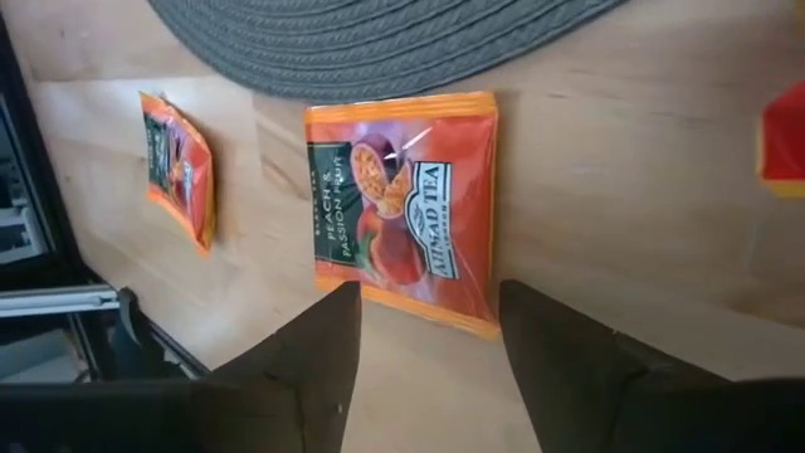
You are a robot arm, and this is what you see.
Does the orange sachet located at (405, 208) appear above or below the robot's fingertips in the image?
above
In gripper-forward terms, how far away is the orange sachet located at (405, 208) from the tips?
1.2 centimetres
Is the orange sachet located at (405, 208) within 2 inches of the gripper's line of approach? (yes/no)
yes
